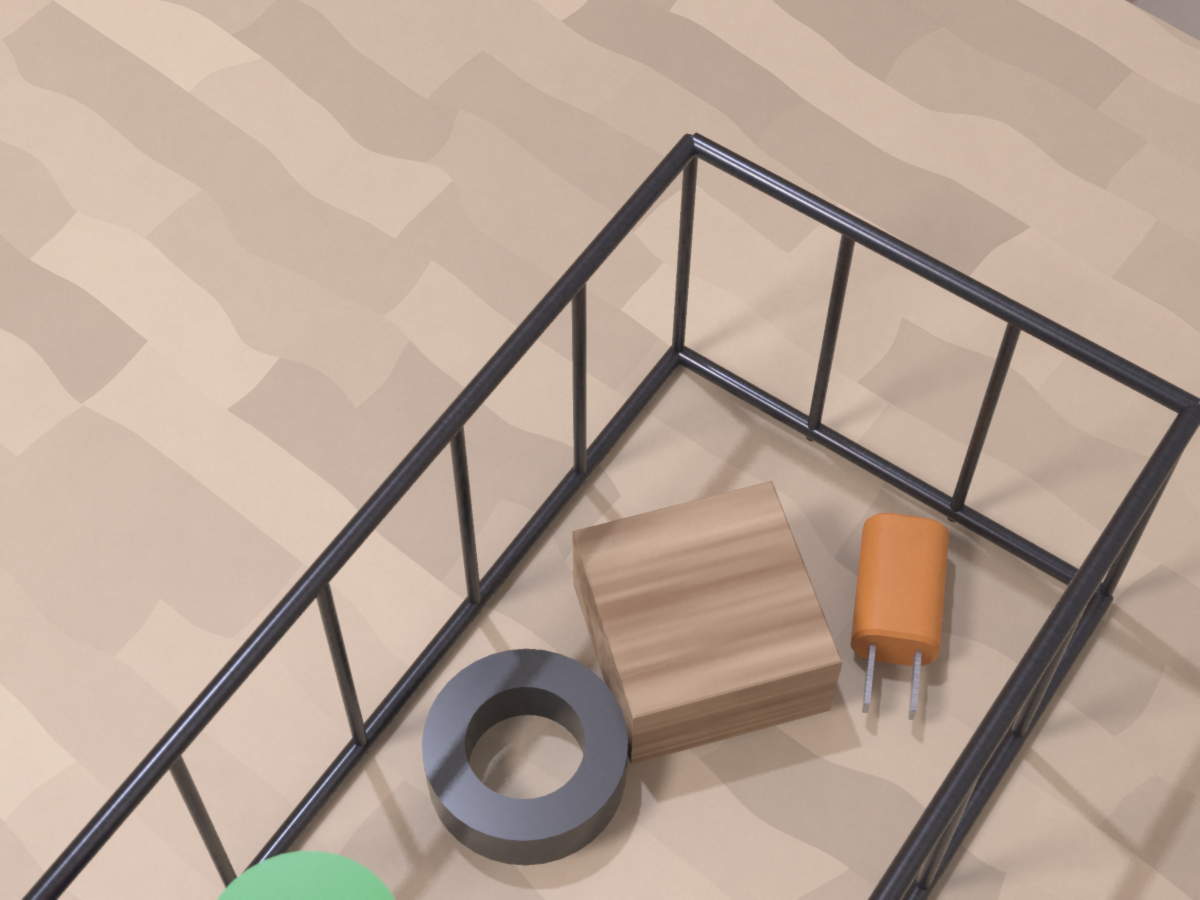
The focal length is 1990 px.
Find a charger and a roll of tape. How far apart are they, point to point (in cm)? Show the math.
Charger: at (900, 595), depth ≈ 55.1 cm
Roll of tape: at (502, 699), depth ≈ 53.9 cm
Offset across the image ≈ 11.3 cm
Depth offset = 55.1 - 53.9 = 1.2 cm
Distance = √(offset across the image² + depth offset²) = √(11.3² + 1.2²) = 11.4 cm
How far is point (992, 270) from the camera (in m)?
0.63
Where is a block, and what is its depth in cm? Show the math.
Position in the image: (704, 621)
Edges: (675, 505), (738, 735)
Size in the image = √((738 - 675)² + (735 - 505)²) = 238 px
True size ≈ 6.5 cm
Depth = focal length × true size / size in the image = 1990 × 6.5 / 238 = 54.3 cm
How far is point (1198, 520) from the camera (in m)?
0.58
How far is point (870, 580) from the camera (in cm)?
55.4
